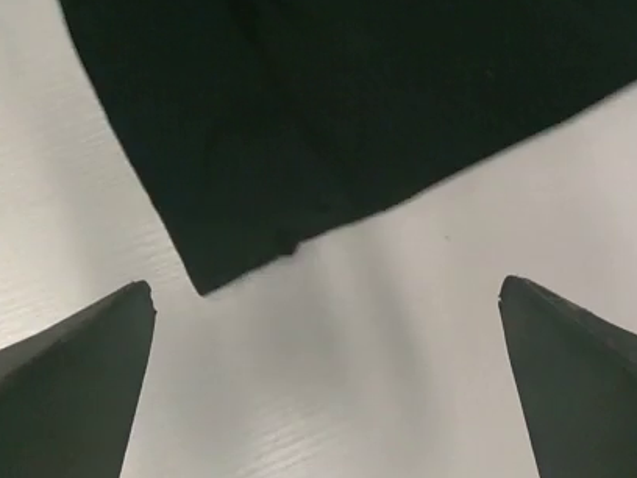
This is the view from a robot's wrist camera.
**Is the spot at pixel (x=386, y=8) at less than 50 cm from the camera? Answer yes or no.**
Yes

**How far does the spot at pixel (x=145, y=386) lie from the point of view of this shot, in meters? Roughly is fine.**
The depth is 0.30 m.

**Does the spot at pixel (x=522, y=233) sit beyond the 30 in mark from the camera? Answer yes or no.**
No

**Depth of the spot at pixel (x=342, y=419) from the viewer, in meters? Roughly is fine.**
Maybe 0.31 m.

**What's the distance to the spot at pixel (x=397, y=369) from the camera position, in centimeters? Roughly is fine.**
It's 31 cm away.

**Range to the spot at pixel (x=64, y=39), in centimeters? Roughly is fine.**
Estimated at 30 cm.

